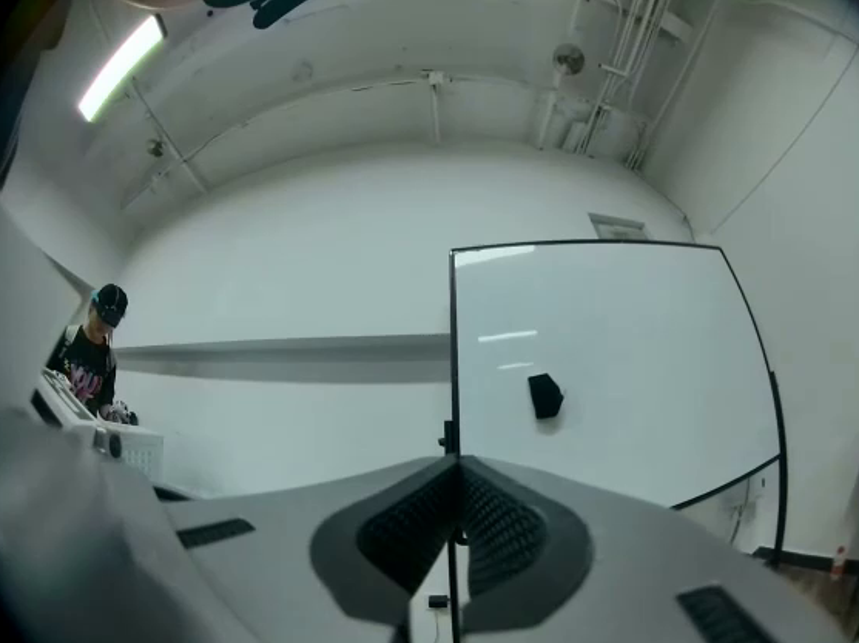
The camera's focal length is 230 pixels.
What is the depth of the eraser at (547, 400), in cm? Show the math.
Physical size ≈ 11.8 cm
Opposite edges: (541, 373), (552, 418)
Size in the image = √((552 − 541)² + (418 − 373)²) = 46 px
Depth = focal length × physical size ÷ size in the image = 230 × 11.8 ÷ 46 = 59.0 cm
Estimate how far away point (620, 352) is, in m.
0.60
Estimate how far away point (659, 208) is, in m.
1.33
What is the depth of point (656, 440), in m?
0.49
